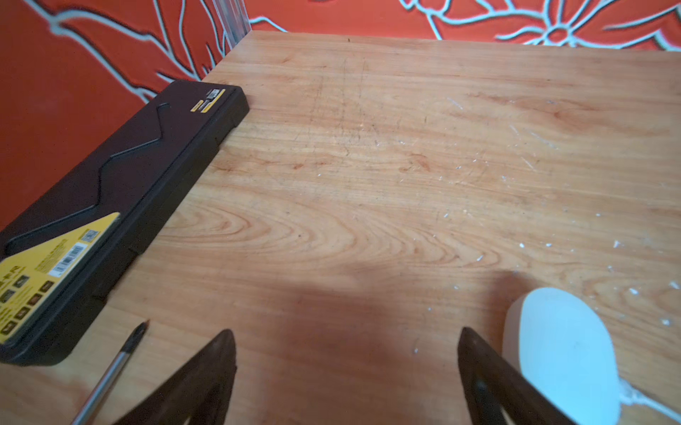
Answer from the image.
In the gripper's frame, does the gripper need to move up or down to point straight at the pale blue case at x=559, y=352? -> down
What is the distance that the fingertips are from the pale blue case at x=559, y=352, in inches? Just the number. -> 4.4
